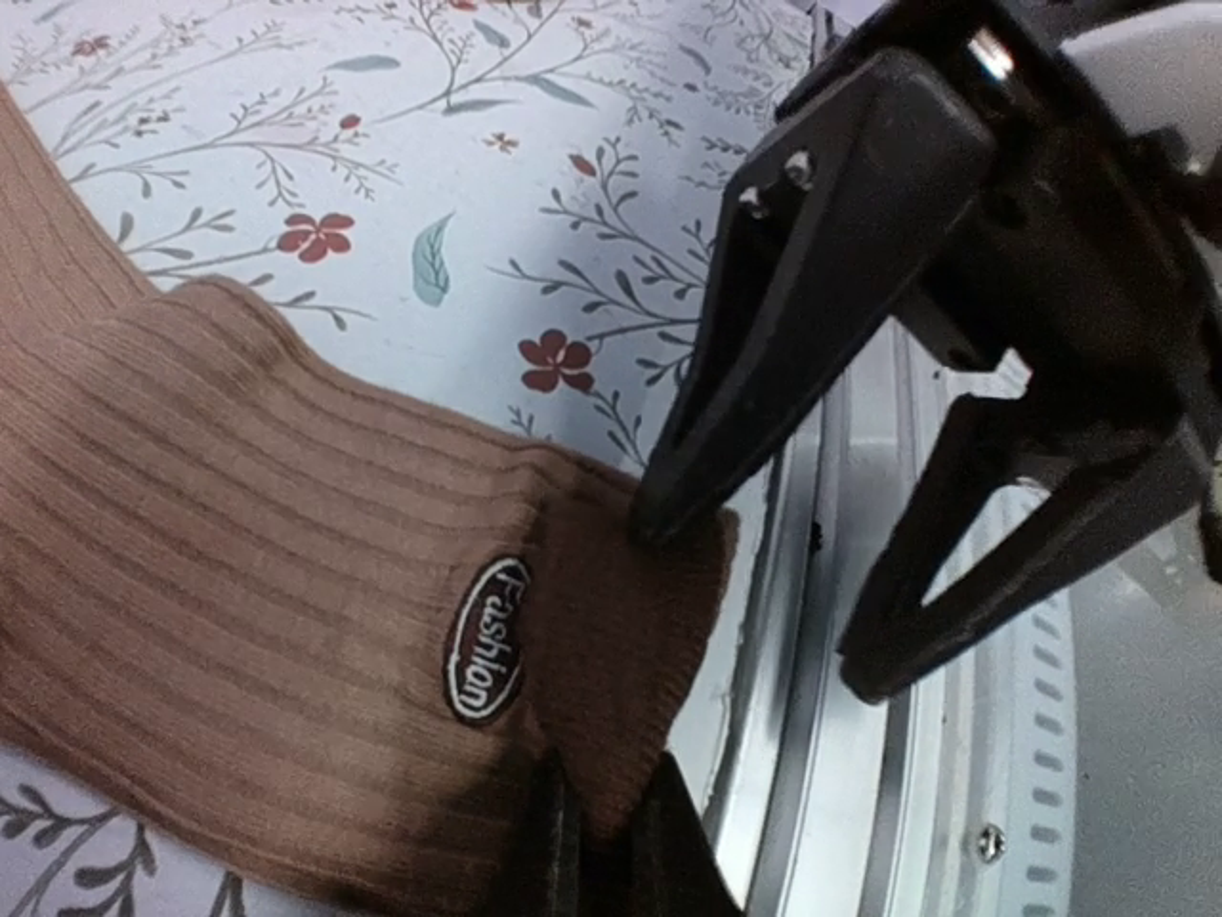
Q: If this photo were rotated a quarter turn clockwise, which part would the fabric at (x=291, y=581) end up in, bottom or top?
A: top
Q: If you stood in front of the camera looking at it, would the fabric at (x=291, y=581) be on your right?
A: yes
